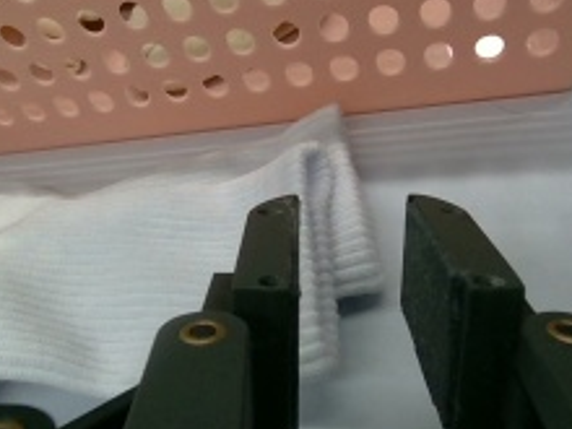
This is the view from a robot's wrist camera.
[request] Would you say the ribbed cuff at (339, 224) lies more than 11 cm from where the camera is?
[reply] Yes
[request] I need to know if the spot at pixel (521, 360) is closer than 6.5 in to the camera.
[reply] Yes
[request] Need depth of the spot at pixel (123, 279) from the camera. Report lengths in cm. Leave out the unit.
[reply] 16.9
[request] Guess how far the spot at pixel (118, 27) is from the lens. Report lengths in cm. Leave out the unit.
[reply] 18.1
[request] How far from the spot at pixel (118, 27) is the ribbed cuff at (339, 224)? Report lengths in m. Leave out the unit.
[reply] 0.095
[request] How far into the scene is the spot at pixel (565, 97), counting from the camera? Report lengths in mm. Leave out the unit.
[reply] 179
